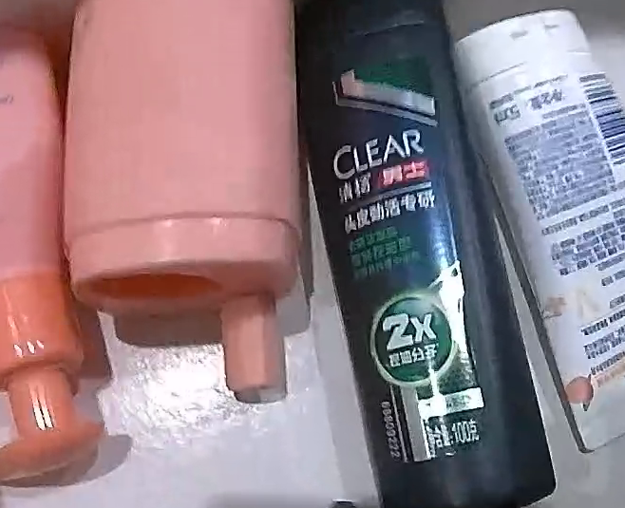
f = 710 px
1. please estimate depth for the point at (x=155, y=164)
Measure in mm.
139
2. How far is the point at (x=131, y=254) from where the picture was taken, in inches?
5.4
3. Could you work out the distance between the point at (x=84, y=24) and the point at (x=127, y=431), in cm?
9.9
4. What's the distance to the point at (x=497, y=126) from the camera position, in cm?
18.1
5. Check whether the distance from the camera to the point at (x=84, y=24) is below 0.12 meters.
No
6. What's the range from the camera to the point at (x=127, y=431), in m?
0.174
